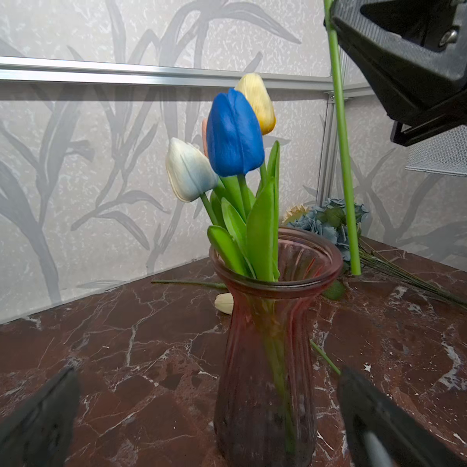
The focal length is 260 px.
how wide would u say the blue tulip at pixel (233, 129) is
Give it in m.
0.028
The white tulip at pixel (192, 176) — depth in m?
0.185
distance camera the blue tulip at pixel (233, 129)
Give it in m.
0.130
